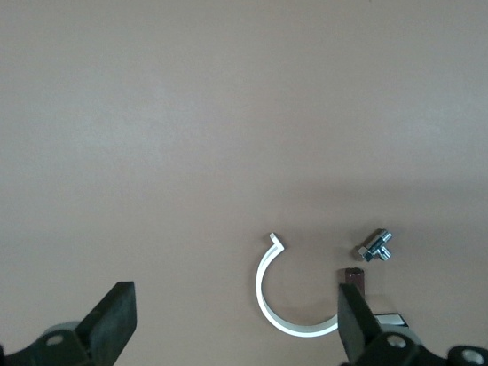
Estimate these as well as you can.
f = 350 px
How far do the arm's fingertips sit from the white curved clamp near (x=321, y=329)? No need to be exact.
approx 44 centimeters

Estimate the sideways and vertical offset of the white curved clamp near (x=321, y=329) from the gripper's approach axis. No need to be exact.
right by 11 centimeters; down by 22 centimeters

